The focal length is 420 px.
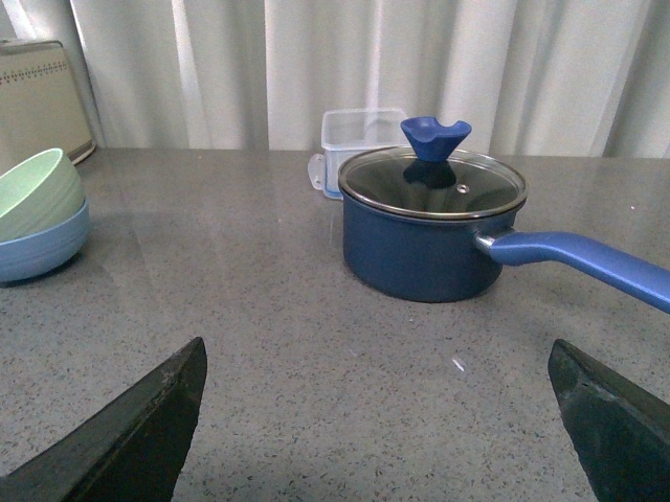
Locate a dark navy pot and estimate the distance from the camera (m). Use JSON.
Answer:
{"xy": [436, 235], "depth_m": 0.318}

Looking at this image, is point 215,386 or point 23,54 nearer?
point 215,386

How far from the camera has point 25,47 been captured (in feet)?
1.902

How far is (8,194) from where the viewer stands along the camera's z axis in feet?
1.379

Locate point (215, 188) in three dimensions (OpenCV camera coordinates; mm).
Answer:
(-170, -95, 588)

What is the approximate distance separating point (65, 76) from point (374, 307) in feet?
2.119

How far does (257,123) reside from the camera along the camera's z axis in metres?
0.750

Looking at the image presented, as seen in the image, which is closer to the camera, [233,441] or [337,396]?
[233,441]

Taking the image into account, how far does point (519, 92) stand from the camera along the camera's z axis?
0.688 meters

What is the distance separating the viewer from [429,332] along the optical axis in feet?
1.077

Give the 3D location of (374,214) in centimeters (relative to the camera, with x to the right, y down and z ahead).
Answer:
(3.1, -3.3, 33.2)

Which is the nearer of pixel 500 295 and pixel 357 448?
pixel 357 448

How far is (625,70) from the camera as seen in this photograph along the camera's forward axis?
649mm

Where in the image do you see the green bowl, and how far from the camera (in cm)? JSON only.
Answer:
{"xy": [39, 194], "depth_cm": 34.7}

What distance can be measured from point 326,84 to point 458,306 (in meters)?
0.491

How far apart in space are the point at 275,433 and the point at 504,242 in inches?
7.99

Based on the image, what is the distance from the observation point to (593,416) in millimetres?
85

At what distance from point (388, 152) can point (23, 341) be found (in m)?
0.362

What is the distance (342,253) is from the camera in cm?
41.9
